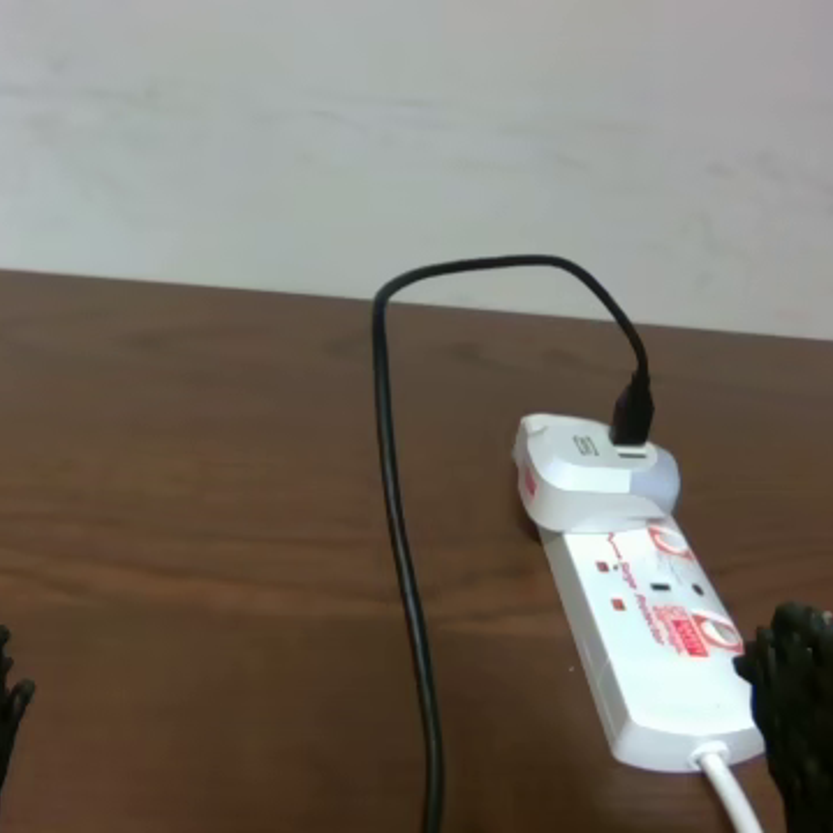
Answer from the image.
> Does the white adapter near (658, 637) appear on the right-hand side relative to the gripper?
yes
> How much does the wrist need to advance for the fingertips to be even with the white adapter near (658, 637)? Spell it out.
sixteen centimetres
